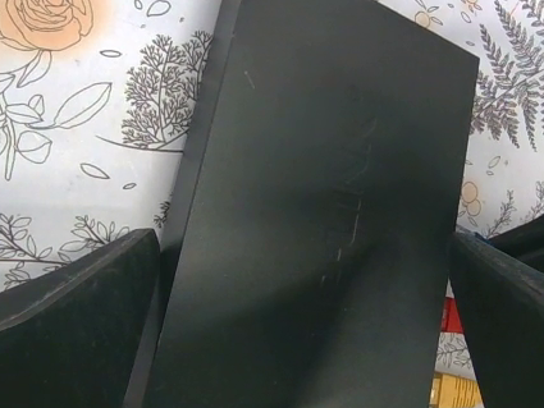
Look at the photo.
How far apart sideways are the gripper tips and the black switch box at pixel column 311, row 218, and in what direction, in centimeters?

right by 0.3

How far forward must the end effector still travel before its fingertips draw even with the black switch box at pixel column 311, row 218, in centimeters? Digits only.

1.0

